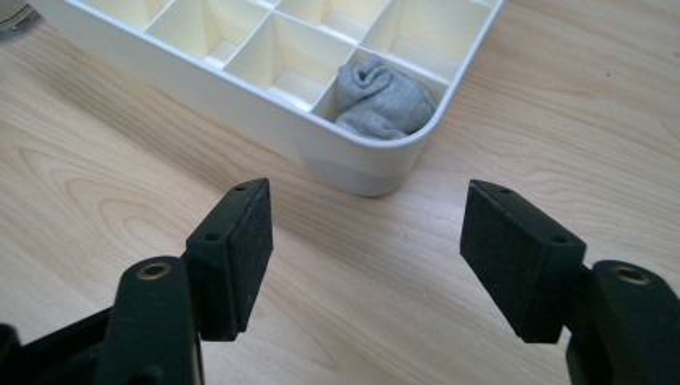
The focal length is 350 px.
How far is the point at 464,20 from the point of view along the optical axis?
0.212m

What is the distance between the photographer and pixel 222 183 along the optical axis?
0.217m

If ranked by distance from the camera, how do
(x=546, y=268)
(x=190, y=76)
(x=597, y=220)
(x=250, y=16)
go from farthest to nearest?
1. (x=250, y=16)
2. (x=597, y=220)
3. (x=190, y=76)
4. (x=546, y=268)

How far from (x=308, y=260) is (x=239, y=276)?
0.125m

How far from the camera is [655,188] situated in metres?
0.207

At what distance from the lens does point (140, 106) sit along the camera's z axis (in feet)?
0.791

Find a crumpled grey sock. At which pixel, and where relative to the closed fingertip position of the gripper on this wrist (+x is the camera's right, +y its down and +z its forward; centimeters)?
(382, 100), offset (1.4, -5.5, 7.2)

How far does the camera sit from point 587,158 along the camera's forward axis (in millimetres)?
216

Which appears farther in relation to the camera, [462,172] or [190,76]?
[462,172]

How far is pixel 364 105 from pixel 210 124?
0.111m

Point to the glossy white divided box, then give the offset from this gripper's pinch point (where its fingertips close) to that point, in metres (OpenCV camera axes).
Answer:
[265, 113], offset (-0.044, -0.044, 0.052)

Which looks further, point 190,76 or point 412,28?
point 412,28

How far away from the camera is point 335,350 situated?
181mm

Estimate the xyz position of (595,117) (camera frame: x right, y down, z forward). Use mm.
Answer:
(168, -49, 226)

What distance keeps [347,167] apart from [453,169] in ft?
0.264

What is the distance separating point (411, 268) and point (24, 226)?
0.235 meters

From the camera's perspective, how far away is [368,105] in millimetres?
185

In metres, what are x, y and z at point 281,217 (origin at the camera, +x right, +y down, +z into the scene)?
(-0.035, 0.015, 0.208)

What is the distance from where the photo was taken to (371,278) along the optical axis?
194 millimetres
